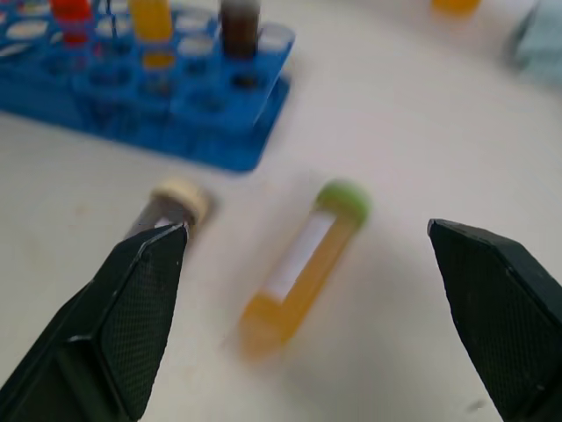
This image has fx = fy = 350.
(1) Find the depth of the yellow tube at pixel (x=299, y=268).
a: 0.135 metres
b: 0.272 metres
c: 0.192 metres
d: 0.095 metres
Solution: c
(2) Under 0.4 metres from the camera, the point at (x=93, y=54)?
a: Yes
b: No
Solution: a
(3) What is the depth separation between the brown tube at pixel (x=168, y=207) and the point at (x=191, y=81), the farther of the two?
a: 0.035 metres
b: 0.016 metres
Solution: a
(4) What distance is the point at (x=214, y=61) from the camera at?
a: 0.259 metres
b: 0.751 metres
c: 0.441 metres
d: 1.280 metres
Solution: a
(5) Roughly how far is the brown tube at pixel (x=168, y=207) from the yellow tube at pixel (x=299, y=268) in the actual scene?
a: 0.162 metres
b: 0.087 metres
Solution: b
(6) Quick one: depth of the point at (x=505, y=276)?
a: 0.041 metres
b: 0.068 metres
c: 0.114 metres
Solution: b
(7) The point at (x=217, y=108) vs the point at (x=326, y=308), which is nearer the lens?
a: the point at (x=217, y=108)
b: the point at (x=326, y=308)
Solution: b
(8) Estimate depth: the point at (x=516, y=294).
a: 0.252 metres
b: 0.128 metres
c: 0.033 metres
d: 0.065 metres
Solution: d
